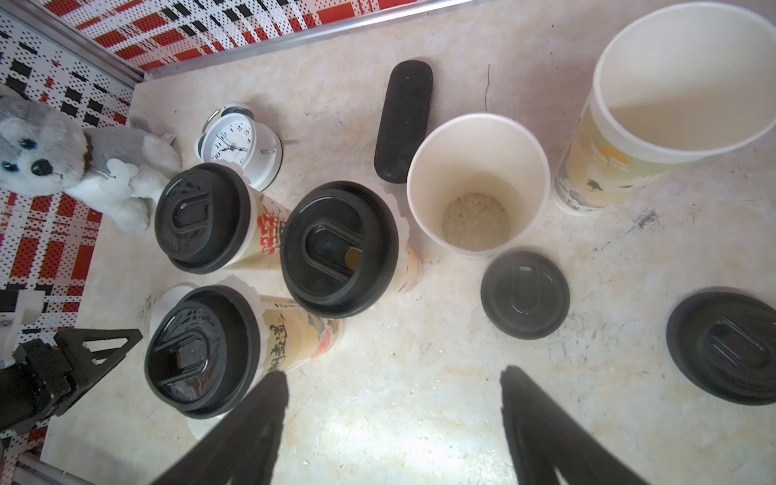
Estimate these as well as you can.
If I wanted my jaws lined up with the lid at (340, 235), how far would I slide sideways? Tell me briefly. 0.034 meters to the left, more or less.
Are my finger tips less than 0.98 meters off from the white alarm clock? Yes
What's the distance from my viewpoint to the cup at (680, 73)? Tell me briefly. 0.176 meters or so.
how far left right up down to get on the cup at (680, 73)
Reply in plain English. 0.187 meters to the right and 0.099 meters up, then it's aligned.
